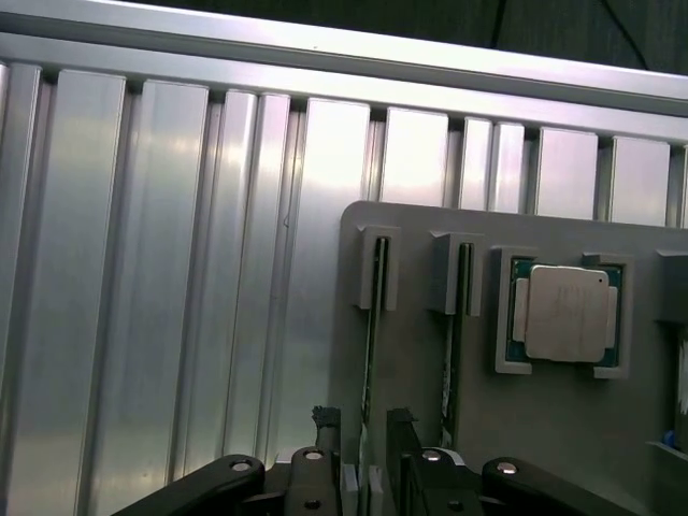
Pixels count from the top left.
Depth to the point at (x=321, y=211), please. 20.5 cm
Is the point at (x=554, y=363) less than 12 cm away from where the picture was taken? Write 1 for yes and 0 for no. 0
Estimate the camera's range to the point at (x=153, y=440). 19.5 cm
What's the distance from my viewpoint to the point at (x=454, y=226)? 20.4 cm
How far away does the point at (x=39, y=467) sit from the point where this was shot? 19.1 cm
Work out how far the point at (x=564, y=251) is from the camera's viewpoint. 20.7 cm
